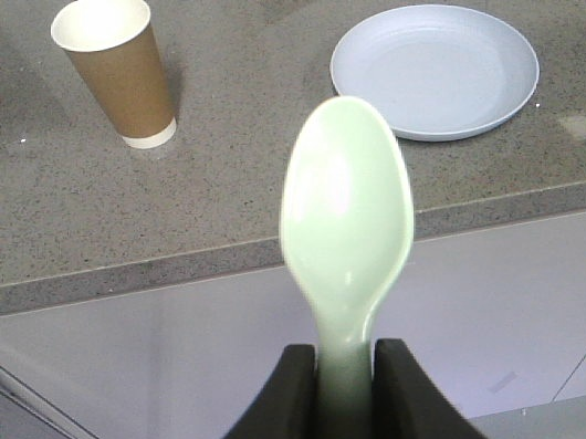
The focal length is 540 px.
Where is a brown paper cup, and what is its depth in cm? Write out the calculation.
Location: (112, 52)
Edge pixels: (91, 91), (155, 46)
Size in the image = sqrt((155 - 91)^2 + (91 - 46)^2) = 78 px
Real size ≈ 7.4 cm
Distance from the camera = focal length * real size / size in the image = 540 * 7.4 / 78 = 51.2 cm
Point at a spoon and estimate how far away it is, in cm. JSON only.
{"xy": [347, 201], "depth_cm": 13.4}
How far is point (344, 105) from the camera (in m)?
0.144
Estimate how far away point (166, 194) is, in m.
0.544
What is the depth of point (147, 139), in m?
0.574
